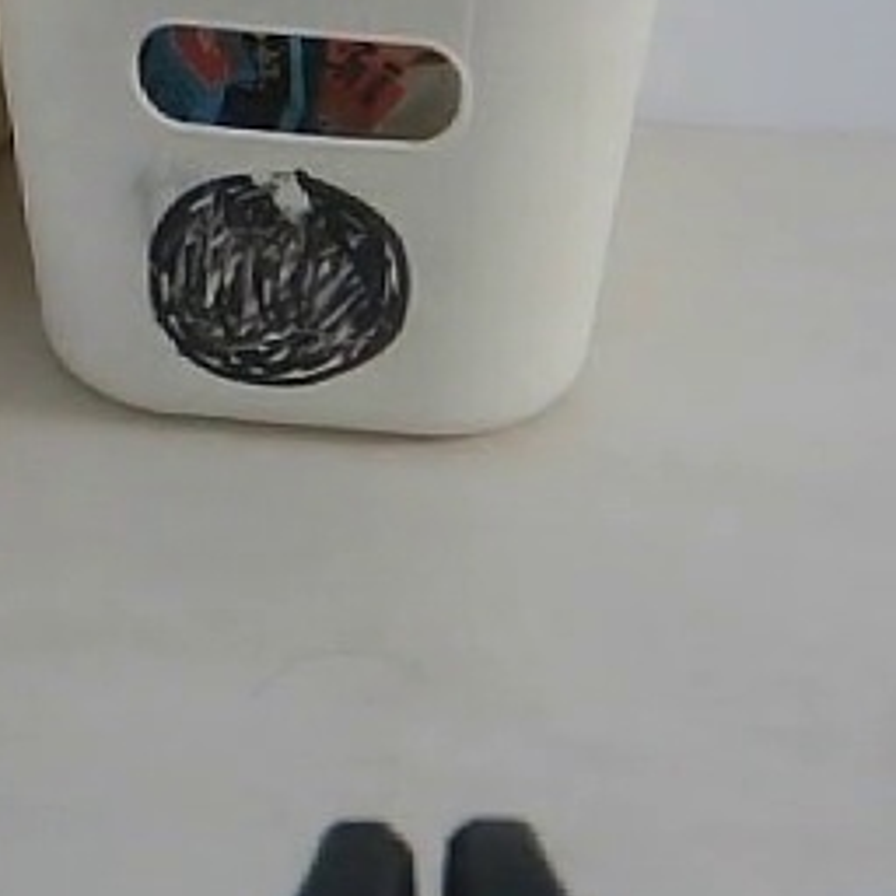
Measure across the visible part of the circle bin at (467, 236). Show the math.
Physical size ~ 15.7 cm
Opposite edges: (5, 73), (642, 73)
Size in pixels = 642 - 5 = 637 px
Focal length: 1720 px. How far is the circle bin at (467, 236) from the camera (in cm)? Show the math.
Distance from the camera = focal length * physical size / size in pixels = 1720 * 15.7 / 637 = 42.4 cm
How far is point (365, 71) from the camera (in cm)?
49.6
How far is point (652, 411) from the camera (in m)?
0.497
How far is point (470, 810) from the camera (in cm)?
36.6
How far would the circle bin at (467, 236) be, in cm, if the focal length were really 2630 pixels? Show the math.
Distance from the camera = focal length * physical size / size in pixels = 2630 * 15.7 / 637 = 64.8 cm
